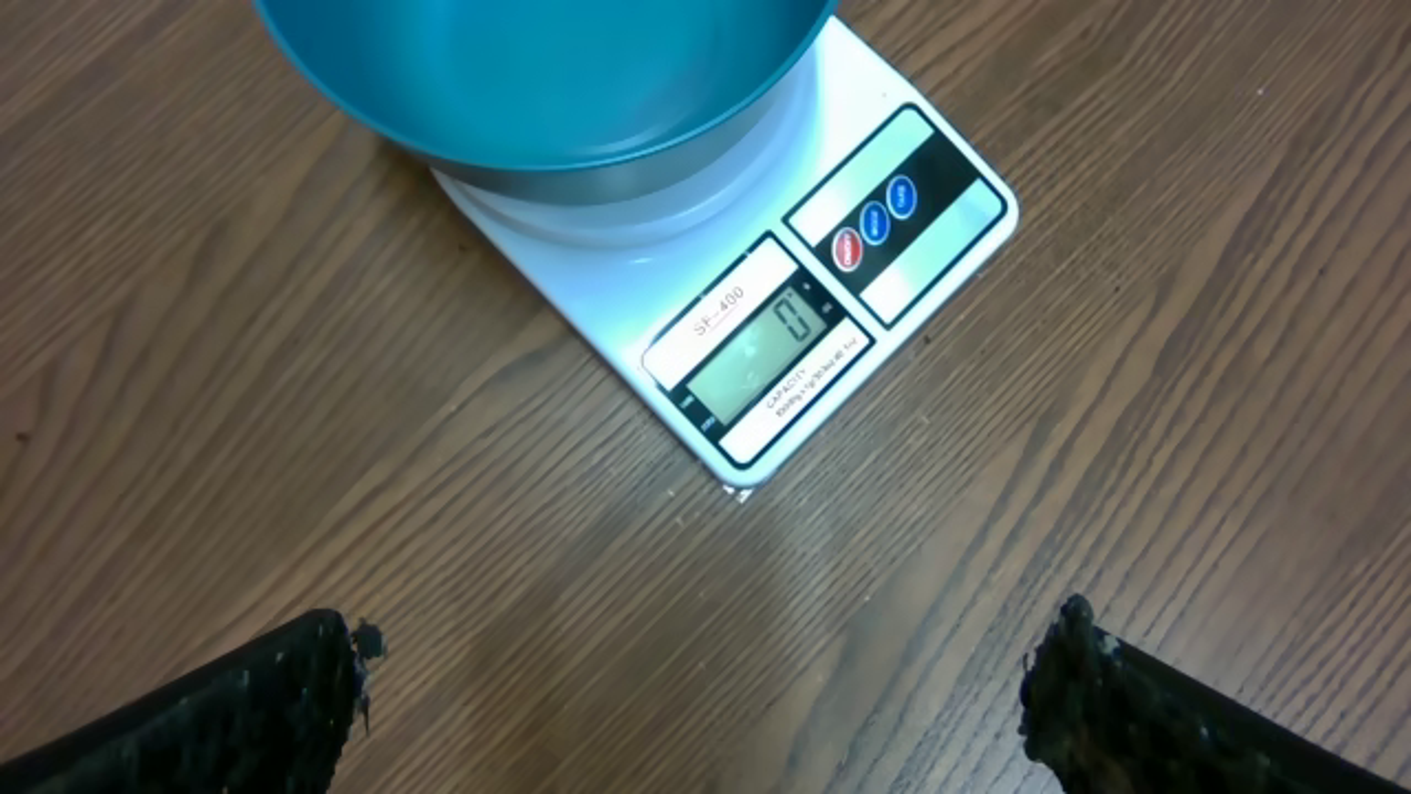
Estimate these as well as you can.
**Determine whether the display at column 785, row 327 is narrower than 3.6 cm. Format: JSON**
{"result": true}

